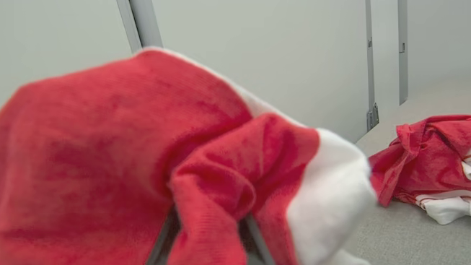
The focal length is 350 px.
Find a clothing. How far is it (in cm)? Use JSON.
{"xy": [444, 165], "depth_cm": 48.6}
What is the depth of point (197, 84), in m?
0.09
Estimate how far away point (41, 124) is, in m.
0.10
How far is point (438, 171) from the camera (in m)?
0.49
